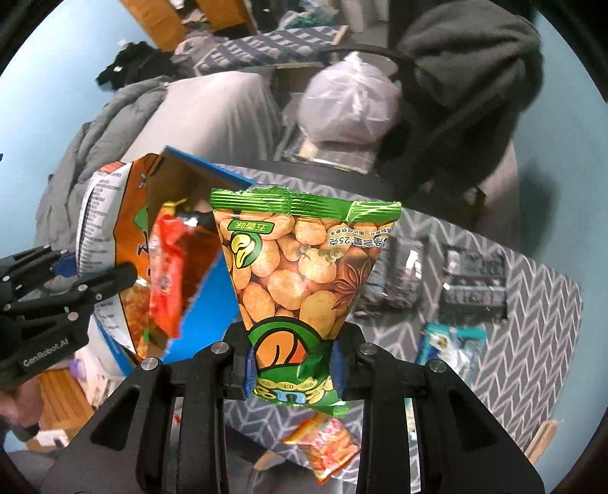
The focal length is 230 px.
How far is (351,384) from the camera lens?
6.6 cm

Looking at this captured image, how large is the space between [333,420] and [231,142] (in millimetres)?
1080

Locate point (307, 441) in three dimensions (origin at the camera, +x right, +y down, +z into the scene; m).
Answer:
(0.014, 0.218, 0.196)

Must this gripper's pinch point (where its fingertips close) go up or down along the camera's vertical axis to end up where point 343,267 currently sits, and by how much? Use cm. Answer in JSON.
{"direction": "up", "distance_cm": 2.9}

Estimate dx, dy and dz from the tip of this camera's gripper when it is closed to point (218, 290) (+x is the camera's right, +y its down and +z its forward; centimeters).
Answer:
(-8.5, 1.1, 11.6)

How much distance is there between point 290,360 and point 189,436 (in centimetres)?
5.2

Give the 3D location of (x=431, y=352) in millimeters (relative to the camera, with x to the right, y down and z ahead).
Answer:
(160, 123, 220)

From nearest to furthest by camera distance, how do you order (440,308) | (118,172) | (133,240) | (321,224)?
(321,224), (118,172), (133,240), (440,308)

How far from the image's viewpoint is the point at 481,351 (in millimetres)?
209

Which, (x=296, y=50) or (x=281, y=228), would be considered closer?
(x=281, y=228)

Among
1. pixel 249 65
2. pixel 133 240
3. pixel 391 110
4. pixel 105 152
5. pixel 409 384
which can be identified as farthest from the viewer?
pixel 249 65

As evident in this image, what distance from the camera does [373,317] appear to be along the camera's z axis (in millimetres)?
268

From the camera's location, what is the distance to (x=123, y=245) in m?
0.13

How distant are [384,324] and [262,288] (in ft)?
0.75

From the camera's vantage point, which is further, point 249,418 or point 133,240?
point 249,418

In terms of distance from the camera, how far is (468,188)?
0.46 m

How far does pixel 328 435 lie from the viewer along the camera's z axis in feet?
0.67

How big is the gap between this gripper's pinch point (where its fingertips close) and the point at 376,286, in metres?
0.15

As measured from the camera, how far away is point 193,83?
1044 mm

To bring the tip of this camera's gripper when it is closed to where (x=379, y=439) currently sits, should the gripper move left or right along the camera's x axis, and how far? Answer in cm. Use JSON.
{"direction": "right", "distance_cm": 2.0}

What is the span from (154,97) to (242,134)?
0.74 m

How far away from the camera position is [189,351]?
245 millimetres

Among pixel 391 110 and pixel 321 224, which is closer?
pixel 321 224

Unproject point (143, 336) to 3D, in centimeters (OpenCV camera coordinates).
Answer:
(-11.2, 6.6, 13.8)

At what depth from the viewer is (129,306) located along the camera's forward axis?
0.13 m

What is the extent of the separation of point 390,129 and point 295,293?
0.60 meters

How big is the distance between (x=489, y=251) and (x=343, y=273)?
0.968 ft
